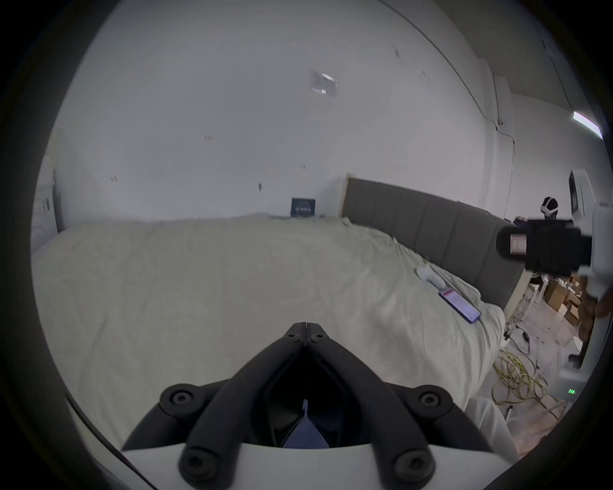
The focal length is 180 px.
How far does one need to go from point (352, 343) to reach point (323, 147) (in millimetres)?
1187

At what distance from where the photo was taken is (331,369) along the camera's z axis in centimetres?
6.5

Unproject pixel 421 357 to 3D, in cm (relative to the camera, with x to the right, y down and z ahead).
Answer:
(24.1, 23.5, 28.4)

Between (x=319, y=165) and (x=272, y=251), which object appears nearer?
(x=272, y=251)

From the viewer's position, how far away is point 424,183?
168.9 cm

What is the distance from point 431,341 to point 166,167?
136.8 centimetres

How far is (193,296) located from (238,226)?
0.515 m

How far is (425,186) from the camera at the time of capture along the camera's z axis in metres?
1.718

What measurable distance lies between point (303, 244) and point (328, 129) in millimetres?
889

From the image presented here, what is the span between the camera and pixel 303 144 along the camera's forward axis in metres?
1.068

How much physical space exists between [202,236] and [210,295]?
0.392 meters

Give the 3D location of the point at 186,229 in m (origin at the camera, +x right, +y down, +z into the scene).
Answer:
(-0.553, -0.075, 0.715)

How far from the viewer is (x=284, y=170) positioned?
1.090 meters

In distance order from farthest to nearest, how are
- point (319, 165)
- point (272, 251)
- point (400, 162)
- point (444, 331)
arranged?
1. point (400, 162)
2. point (319, 165)
3. point (272, 251)
4. point (444, 331)

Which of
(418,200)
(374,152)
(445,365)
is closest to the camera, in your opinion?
(445,365)

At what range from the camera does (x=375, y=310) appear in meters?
0.414

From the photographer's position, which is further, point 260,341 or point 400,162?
point 400,162

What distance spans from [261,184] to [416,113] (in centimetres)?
168.5

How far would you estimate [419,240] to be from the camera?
2.317 feet

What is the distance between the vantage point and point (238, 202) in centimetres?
104.8

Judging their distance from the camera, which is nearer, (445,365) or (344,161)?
(445,365)

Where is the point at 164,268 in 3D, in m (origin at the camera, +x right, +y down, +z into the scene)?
(-0.413, 0.065, 0.416)

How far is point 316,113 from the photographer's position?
100.0cm
